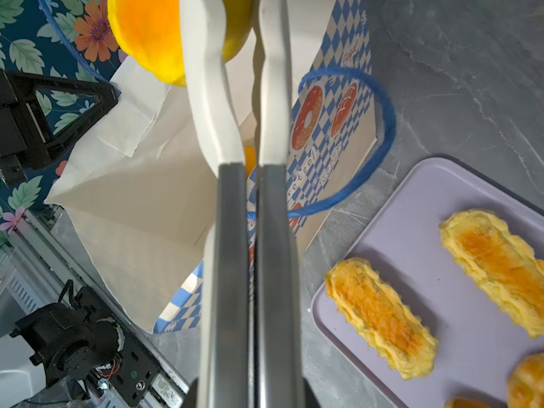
The spot at x=99, y=37 is further than the spot at x=399, y=124 by how much?
1) 6.1 cm 2) 18.6 cm 3) 32.4 cm 4) 10.7 cm
Answer:
4)
How much distance separates the camera from the spot at x=112, y=173?
1) 14.8 cm 2) 29.0 cm
Answer:
2)
distance from camera to the spot at x=34, y=301?
1) 81.4 cm 2) 56.6 cm
Answer:
2)
